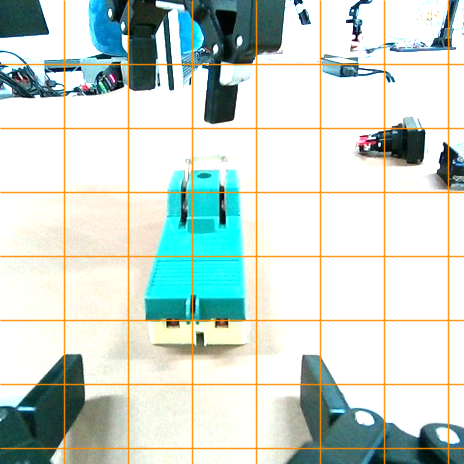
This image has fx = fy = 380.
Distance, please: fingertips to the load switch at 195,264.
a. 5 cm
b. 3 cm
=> a. 5 cm
